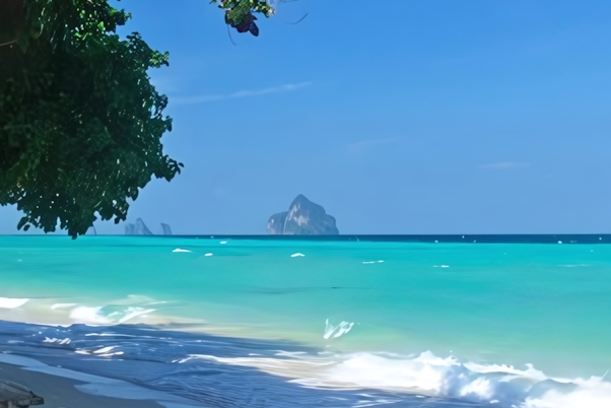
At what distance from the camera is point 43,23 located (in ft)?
35.7

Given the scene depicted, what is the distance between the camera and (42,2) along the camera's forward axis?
35.9ft

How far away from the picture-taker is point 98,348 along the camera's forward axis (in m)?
19.8

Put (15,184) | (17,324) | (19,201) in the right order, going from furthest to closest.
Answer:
(17,324) > (19,201) > (15,184)

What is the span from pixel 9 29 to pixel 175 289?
29812 mm

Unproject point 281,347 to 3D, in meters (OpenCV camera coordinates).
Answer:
(-0.51, 3.14, 21.36)

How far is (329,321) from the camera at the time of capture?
2718 centimetres

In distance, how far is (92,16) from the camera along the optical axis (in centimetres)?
1246

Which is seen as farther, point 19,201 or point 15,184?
point 19,201

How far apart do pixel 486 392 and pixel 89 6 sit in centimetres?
814

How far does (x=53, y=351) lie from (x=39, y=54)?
8651 millimetres

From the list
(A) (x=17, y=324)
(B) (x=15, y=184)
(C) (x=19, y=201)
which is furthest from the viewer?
(A) (x=17, y=324)

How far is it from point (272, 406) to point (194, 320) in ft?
48.5

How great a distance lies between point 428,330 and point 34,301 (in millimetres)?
15090

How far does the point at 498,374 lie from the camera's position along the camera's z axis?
16.5 metres

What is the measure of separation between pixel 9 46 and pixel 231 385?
6.19 meters

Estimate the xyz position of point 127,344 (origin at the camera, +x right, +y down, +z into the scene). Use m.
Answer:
(-3.72, 2.95, 20.67)

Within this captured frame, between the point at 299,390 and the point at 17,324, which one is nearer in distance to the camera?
the point at 299,390

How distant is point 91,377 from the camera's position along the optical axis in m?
15.0

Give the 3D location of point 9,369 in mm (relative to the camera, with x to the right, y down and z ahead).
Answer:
(-4413, 2491, 14829)

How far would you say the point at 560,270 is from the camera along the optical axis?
170 feet

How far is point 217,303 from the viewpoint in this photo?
3326 cm
